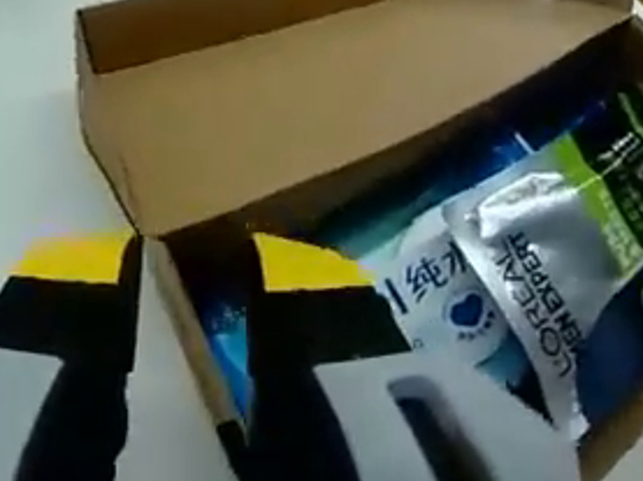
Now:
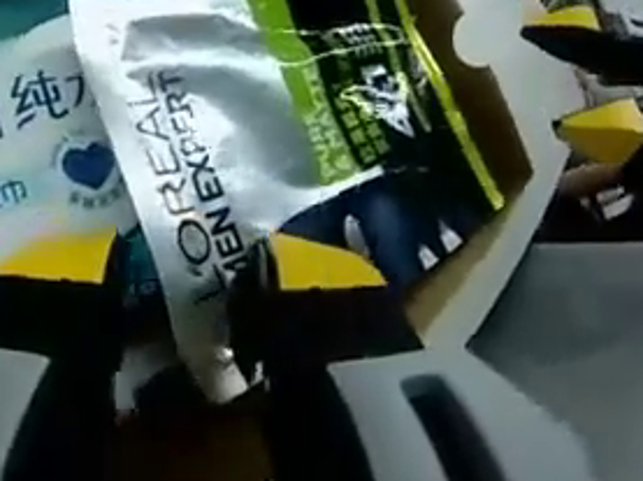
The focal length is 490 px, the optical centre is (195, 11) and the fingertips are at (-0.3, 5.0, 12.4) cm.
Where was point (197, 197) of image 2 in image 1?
[547, 311]
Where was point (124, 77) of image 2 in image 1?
[487, 247]
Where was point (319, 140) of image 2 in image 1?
[616, 241]
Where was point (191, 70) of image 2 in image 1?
[526, 224]
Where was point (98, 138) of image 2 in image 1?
[473, 291]
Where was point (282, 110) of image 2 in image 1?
[589, 229]
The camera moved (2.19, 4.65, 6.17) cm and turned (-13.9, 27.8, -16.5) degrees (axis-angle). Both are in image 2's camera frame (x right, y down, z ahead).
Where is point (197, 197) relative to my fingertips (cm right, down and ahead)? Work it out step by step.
Match in image 1: (547, 311)
Lens distortion: too large to triangulate
Estimated depth ≈ 12.3 cm
Right of the camera ≈ 0.0 cm
Down from the camera ≈ 4.9 cm
From the fingertips = (right, down, depth) - fingertips = (0.0, 4.9, 12.3) - (-0.3, 5.0, 12.4) = (0.3, -0.1, -0.1) cm
Would the fingertips close on that exact spot? yes
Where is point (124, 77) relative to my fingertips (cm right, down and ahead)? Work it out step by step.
Match in image 1: (487, 247)
Lens distortion: too large to triangulate
Estimated depth ≈ 13.2 cm
Right of the camera = (x - centre x) * depth / focal length = (124 - 195) * 13.2 / 490 = -1.9 cm
Down from the camera = (y - centre y) * depth / focal length = (77 - 11) * 13.2 / 490 = 1.8 cm
From the fingertips = (right, down, depth) - fingertips = (-1.9, 1.8, 13.2) - (-0.3, 5.0, 12.4) = (-1.6, -3.2, 0.8) cm
Would the fingertips close on that exact spot? no
